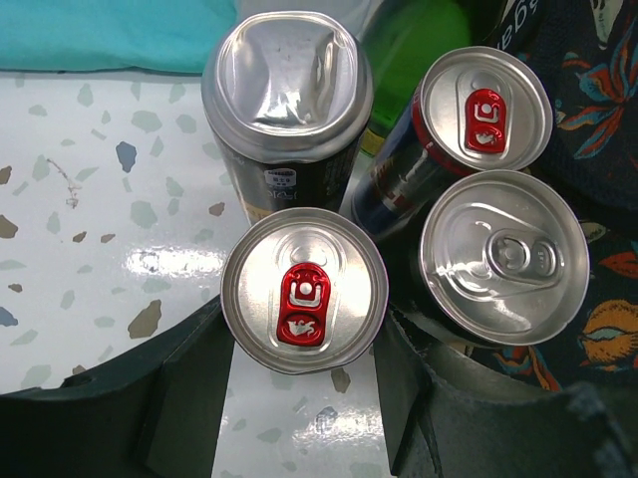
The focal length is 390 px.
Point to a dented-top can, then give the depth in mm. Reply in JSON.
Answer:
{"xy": [285, 90], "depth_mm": 114}

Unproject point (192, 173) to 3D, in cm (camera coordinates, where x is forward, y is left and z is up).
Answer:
(25.8, 8.8, 4.6)

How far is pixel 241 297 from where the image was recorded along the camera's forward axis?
0.117m

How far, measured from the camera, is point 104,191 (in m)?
0.248

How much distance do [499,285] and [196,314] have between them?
9.3cm

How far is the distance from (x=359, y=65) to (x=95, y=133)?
0.212m

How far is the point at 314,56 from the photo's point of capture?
0.386 feet

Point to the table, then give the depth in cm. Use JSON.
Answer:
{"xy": [100, 199], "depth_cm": 24.7}

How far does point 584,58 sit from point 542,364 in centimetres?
13.9

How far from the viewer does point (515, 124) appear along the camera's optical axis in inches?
5.59

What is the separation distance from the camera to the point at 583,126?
16.9cm

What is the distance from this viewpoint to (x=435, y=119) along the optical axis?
140 mm

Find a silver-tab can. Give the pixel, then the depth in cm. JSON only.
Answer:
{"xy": [502, 258], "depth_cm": 11.5}

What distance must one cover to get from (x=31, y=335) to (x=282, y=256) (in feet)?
0.649

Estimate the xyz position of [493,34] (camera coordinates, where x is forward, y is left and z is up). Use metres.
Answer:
(0.172, -0.075, 0.093)

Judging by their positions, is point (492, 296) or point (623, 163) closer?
point (492, 296)

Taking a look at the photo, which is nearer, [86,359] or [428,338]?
[428,338]

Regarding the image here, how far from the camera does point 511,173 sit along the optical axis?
0.391ft

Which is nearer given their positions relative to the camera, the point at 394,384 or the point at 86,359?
the point at 394,384

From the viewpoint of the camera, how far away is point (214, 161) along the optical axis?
26.2cm
